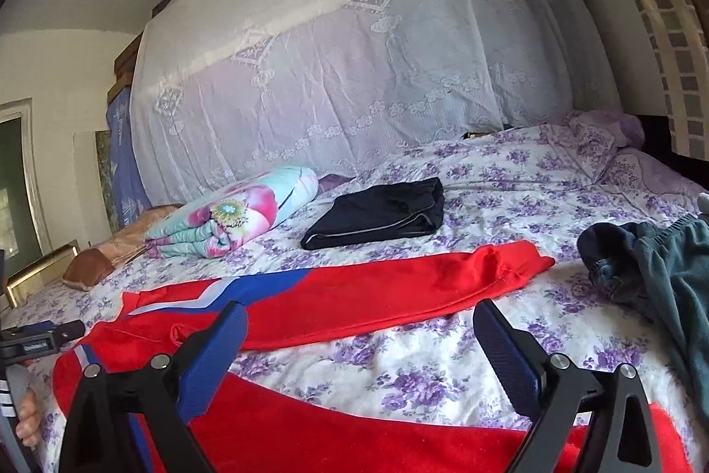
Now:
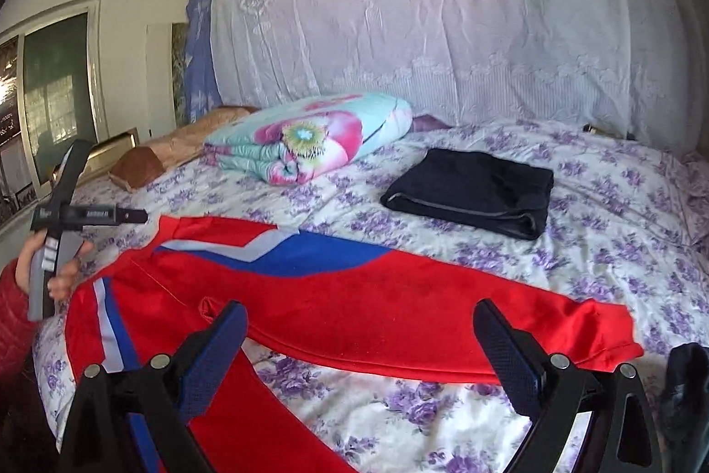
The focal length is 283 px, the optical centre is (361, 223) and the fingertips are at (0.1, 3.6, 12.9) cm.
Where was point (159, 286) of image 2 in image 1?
[133, 336]
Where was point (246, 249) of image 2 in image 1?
[200, 299]
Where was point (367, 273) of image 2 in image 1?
[298, 288]
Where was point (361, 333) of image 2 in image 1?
[304, 323]
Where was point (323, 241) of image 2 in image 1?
[260, 278]
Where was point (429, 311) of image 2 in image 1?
[353, 294]
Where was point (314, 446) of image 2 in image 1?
[281, 402]
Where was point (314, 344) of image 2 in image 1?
[269, 339]
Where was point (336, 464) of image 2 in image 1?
[305, 409]
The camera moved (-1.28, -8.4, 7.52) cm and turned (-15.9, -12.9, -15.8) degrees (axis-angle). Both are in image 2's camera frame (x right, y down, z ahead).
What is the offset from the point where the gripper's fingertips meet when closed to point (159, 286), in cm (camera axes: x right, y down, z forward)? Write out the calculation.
Match in image 1: (133, 336)
Lens distortion: noticeable, but triangulation still works here
Without the rotation = (133, 336) rotated by (15.9, 12.9, 15.8) degrees = (221, 198)
Parallax in y = 198 - 286 = -88 px
Pixels from centre = 198 - 223 = -25 px
Depth = (focal length * move down - pixels from centre * move ahead) / parallax = (283 * (-8.4) - (-25) * 7.52) / (-88) = (-2377.2 - (-188)) / (-88) = -2189.2 / (-88) = 24.9 cm
Right of the camera: about -22.4 cm
Down from the camera: about 7.0 cm
Offset = (right, down, depth) - fingertips = (-22.4, 7.0, 24.9) - (0.1, 3.6, 12.9) = (-22.5, 3.4, 12.0) cm
Would closing now pinch that exact spot? no
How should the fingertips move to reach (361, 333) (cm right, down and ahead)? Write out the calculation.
Match in image 1: (304, 323)
Lens distortion: small
Without the rotation = (304, 323) rotated by (15.9, 12.9, 15.8) degrees = (357, 231)
Parallax in y = 231 - 333 = -102 px
Pixels from centre = 231 - 223 = 8 px
Depth = (focal length * move down - pixels from centre * move ahead) / parallax = (283 * (-8.4) - 8 * 7.52) / (-102) = (-2377.2 - 60.16) / (-102) = -2437.36 / (-102) = 23.9 cm
Right of the camera: about 0.0 cm
Down from the camera: about 9.9 cm
Offset = (right, down, depth) - fingertips = (0.0, 9.9, 23.9) - (0.1, 3.6, 12.9) = (-0.1, 6.3, 11.0) cm
Would closing now pinch that exact spot? no
